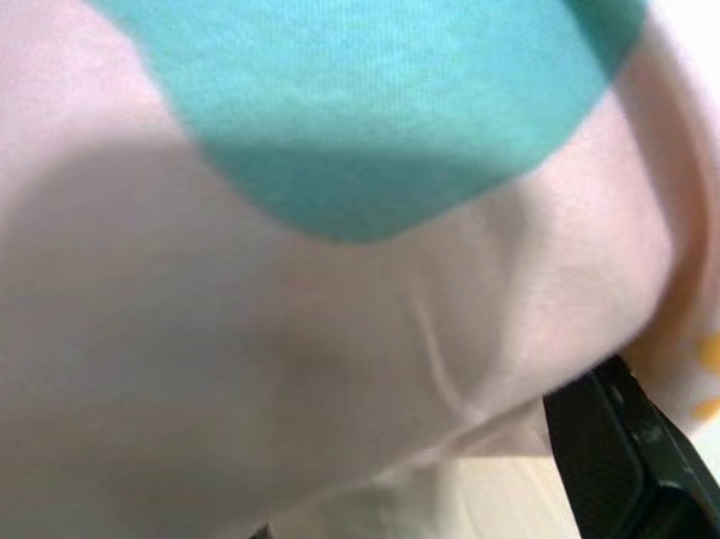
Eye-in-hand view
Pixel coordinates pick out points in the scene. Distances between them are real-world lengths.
Quick check: how far is the spot at pixel 337,47 from the spot at pixel 525,379? Approx. 5.3 centimetres.
Say the depth of the spot at pixel 434,35. Approx. 6.3 centimetres.
Length of the straight line joining the spot at pixel 655,486 and the spot at pixel 434,35? Approx. 6.6 centimetres.
how far away is the spot at pixel 637,202 from the spot at pixel 497,7 Approx. 3.3 centimetres.
How far off is the spot at pixel 525,379 from whoever took this picture? Approx. 7.2 centimetres.
Can you tell how far the spot at pixel 655,486 is from the camera? Approx. 6.4 centimetres.
Tell me the distance from the camera to the spot at pixel 337,47. Approx. 6.1 centimetres.
